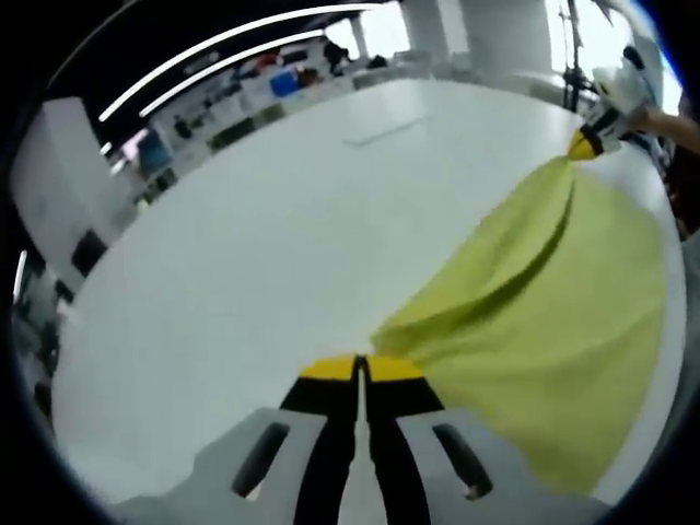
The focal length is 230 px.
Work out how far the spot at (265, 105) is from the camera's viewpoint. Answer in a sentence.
I'd say 172.9 centimetres.

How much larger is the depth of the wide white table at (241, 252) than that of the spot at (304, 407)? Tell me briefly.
18.4 centimetres more distance.

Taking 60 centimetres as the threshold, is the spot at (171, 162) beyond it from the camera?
yes

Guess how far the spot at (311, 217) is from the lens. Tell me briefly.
Somewhere near 25.9 centimetres.

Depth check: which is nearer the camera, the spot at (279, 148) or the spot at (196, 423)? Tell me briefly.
Closer: the spot at (196, 423)

